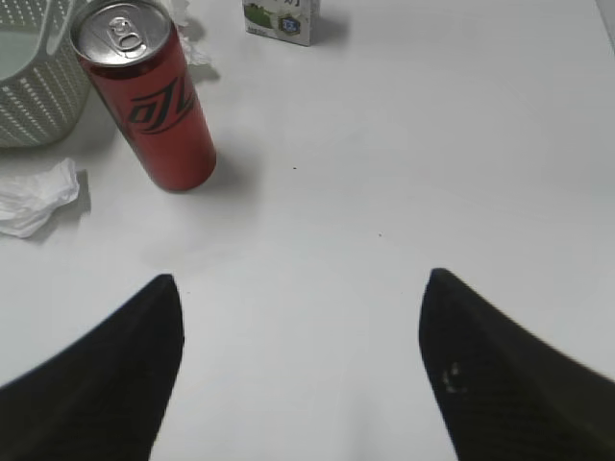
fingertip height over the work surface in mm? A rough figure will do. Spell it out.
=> Two hundred eight millimetres.
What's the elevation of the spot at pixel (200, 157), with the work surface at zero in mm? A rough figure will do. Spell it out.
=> Thirty-one millimetres.
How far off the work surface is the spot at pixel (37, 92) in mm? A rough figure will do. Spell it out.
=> Sixty-nine millimetres.
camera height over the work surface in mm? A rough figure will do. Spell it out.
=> Three hundred twenty-eight millimetres.
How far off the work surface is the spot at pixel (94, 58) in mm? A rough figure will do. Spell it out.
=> One hundred forty millimetres.
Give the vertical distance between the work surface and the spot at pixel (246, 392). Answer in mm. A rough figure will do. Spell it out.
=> Zero millimetres.
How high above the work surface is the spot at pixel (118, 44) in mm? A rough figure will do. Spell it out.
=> One hundred forty-one millimetres.
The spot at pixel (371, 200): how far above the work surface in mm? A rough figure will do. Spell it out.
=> Zero millimetres.
